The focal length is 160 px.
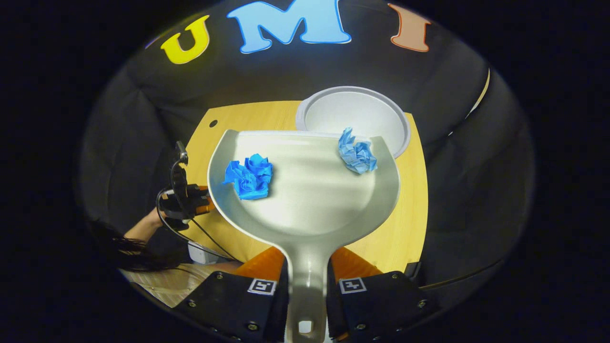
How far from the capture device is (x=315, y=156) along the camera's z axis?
17.6 cm

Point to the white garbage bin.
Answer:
(355, 112)

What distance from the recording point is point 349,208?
15.5 cm

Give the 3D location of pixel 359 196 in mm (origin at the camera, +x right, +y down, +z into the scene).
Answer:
(59, 27, 160)

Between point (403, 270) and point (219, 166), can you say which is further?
point (403, 270)

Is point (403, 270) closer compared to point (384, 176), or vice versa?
point (384, 176)

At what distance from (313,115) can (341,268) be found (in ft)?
1.036

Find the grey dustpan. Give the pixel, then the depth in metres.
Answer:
(305, 200), 0.159 metres

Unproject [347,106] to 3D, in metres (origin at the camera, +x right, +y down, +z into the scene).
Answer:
(0.102, -0.190, 0.330)

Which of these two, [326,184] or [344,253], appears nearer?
[344,253]

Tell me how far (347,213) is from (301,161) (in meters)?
0.083

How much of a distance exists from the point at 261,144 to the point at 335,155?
92 millimetres

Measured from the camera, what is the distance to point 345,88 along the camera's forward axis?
0.306m

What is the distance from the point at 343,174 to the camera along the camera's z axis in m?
0.170

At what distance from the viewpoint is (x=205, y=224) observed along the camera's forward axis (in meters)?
0.400

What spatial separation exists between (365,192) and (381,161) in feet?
0.157

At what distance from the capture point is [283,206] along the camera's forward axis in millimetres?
156

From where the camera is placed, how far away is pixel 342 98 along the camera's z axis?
12.63 inches

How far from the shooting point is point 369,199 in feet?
0.517
